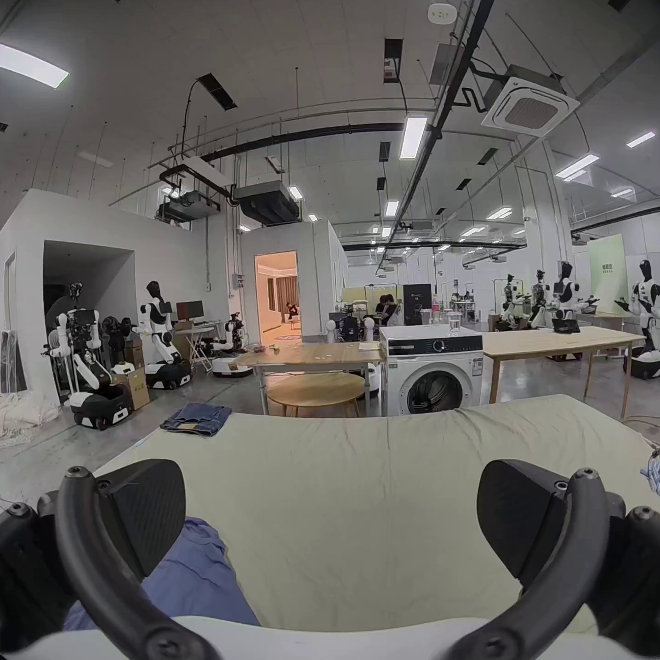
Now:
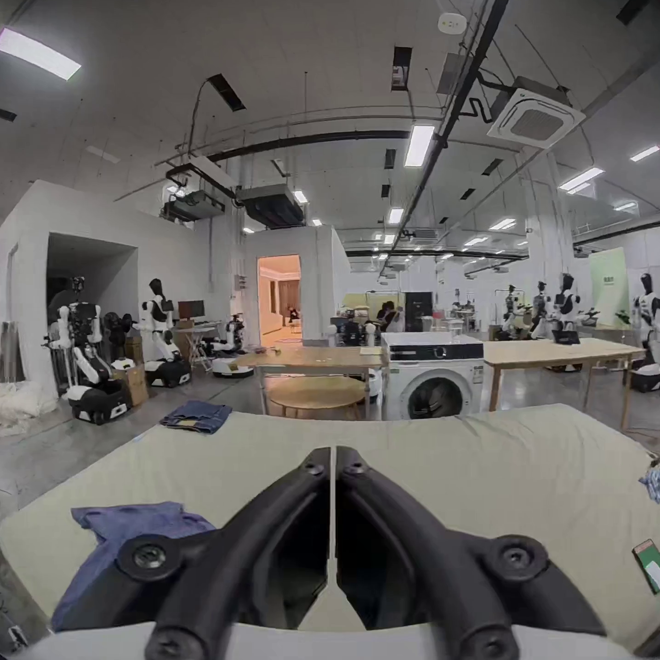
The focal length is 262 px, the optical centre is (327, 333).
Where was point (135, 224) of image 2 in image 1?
[131, 227]
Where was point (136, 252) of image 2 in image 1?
[133, 255]
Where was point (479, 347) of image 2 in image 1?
[478, 339]
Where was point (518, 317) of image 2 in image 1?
[517, 306]
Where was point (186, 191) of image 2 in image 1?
[181, 192]
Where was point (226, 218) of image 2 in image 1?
[221, 217]
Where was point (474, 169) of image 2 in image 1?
[469, 159]
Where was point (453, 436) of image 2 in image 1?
[453, 431]
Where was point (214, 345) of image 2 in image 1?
[214, 345]
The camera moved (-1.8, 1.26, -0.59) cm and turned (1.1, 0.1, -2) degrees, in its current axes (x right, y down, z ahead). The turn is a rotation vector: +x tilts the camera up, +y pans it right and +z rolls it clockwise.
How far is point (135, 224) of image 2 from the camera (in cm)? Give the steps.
In image 1: (131, 227)
Lens distortion: too large to triangulate
Estimated depth ≈ 373.9 cm
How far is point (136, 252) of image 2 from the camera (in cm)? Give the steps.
In image 1: (133, 255)
Lens distortion: too large to triangulate
Estimated depth ≈ 390.0 cm
